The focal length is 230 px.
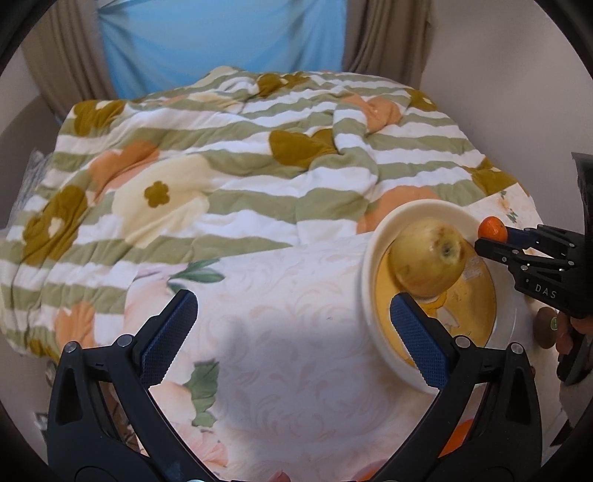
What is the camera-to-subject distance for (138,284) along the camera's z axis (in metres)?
0.203

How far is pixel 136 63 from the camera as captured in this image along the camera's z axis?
2.519 feet

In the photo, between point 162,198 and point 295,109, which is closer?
point 162,198

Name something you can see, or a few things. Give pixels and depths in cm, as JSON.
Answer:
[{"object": "floral table", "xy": [296, 370], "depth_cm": 16.4}]

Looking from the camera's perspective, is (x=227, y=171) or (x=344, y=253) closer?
(x=344, y=253)

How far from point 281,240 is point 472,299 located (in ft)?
1.062

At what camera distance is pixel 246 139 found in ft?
1.824

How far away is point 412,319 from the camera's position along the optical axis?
8.3cm

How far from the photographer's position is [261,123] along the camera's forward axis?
66.9 cm

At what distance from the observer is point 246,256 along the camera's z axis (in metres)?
0.241

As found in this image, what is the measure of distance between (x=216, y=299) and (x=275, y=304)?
2.19 inches

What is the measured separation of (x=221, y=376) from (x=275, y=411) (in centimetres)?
5.5

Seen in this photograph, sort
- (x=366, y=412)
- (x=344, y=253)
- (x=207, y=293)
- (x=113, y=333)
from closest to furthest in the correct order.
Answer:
(x=366, y=412) < (x=207, y=293) < (x=344, y=253) < (x=113, y=333)

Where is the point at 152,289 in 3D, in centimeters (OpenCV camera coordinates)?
(-14.9, 6.5, 19.8)

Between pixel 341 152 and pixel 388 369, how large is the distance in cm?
44.6

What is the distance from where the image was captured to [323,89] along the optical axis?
0.756 metres

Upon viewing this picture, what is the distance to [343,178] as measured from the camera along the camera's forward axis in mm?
453

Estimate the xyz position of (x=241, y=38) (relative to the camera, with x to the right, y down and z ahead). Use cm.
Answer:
(-28.0, -98.4, 86.3)
